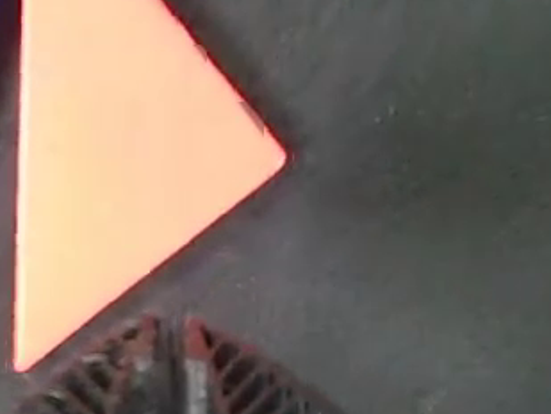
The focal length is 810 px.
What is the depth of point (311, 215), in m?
0.16
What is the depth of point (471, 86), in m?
0.15
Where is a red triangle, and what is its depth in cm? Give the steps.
Position in the image: (141, 147)
Edge pixels: (20, 110), (251, 116)
Size in the image = sqrt((251 - 20)**2 + (116 - 110)**2) = 231 px
Physical size ~ 4.3 cm
Depth = focal length * physical size / size in the image = 810 * 4.3 / 231 = 15.1 cm
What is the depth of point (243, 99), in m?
0.15
